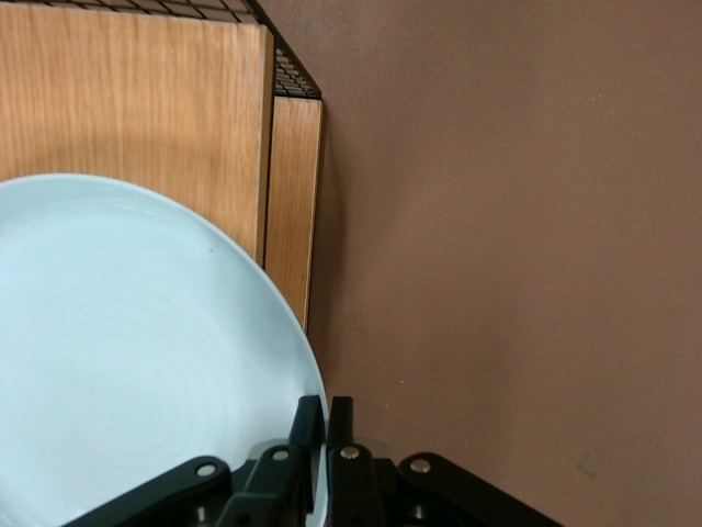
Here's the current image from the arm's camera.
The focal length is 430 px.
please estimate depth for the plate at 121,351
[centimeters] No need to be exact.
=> about 17 cm
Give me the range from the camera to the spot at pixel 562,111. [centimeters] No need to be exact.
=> about 30 cm
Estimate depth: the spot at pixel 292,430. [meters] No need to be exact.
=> about 0.13 m
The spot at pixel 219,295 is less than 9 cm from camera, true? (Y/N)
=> N
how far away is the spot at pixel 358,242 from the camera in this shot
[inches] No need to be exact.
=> about 13 in
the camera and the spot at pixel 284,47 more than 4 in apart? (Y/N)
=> Y
